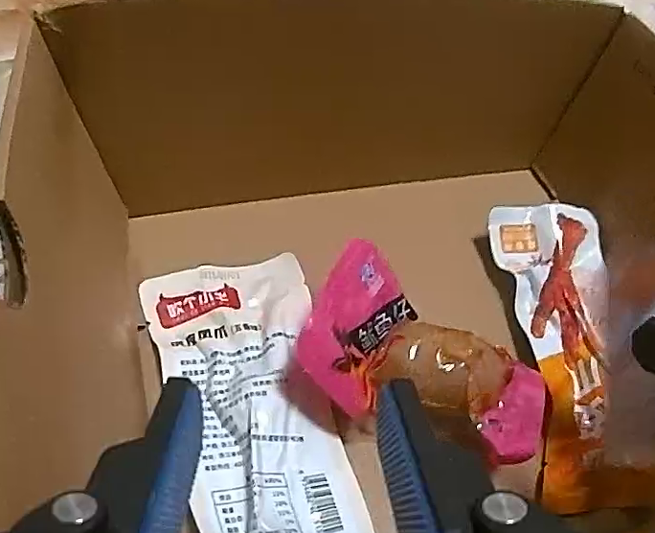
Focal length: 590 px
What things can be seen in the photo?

Three snack packs, a cardboard box, gripper fingers

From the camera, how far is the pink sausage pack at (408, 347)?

The pink sausage pack at (408, 347) is at a depth of 9.4 in.

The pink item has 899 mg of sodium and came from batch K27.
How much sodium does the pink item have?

The pink item has 899 mg of sodium.

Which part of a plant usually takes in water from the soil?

The roots

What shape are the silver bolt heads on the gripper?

The silver bolt heads are round.

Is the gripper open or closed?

It is open.

